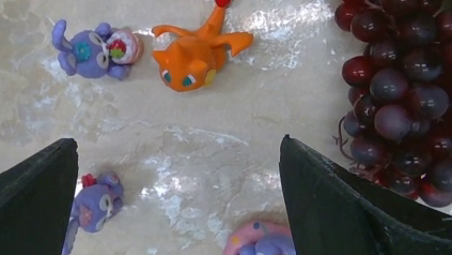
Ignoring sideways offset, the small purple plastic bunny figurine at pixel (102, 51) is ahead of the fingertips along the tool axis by 5.7 in.
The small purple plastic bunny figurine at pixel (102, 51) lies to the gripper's left.
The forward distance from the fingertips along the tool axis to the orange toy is 4.4 in.
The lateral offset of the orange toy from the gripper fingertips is 0.3 in right.
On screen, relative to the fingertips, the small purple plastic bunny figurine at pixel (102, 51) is higher.
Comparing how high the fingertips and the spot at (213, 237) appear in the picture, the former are higher.
